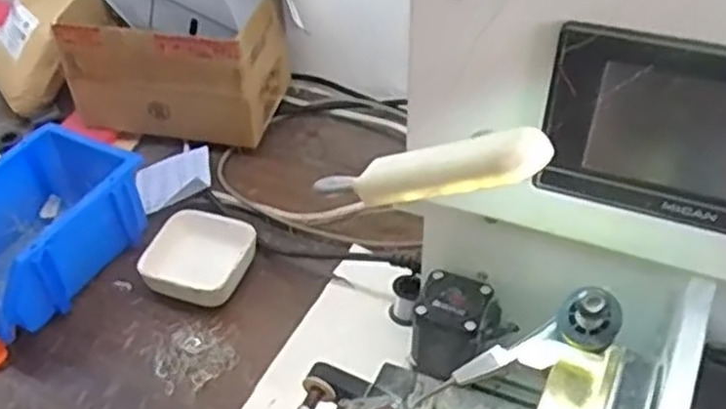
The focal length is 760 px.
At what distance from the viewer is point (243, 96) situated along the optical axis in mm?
710

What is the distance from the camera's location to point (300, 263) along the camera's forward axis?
653mm

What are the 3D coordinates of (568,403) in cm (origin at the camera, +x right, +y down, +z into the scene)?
(8.7, 8.5, 32.9)

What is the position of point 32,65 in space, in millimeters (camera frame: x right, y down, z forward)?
(-374, -157, 846)

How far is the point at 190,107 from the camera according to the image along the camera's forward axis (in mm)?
756

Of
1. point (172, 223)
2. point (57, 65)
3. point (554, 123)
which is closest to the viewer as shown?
point (554, 123)

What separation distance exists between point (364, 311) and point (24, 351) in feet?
0.915

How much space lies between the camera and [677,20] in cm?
31.2

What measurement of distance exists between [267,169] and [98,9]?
0.268 metres

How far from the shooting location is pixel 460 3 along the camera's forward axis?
1.125 ft

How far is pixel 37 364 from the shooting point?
585 mm

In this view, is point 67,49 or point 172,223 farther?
point 67,49

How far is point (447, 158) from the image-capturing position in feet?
1.001

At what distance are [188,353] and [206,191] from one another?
191mm

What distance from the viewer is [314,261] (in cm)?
65.1

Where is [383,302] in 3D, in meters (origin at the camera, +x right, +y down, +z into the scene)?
(0.015, 0.081, 0.628)

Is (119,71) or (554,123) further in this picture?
(119,71)

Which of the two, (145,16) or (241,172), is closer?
(241,172)

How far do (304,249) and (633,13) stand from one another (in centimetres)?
39.9

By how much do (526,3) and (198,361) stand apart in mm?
375

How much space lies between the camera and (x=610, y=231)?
38.9 cm

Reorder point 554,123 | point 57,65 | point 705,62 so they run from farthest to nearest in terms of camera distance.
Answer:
point 57,65, point 554,123, point 705,62

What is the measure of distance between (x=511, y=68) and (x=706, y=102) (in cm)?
8.0
